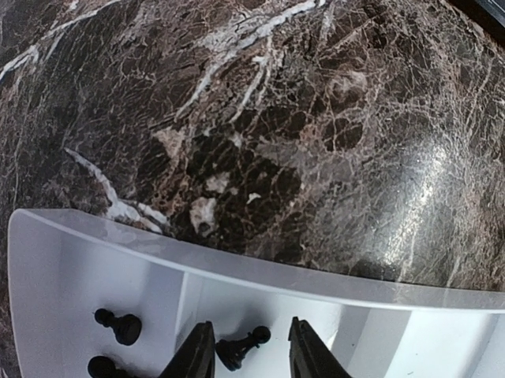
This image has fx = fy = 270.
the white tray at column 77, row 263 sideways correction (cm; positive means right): -8.8
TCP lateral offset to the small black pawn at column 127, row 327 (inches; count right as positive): -2.2
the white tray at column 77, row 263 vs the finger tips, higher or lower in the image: higher
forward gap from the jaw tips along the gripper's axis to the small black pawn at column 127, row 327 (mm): 7
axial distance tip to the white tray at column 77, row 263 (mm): 27
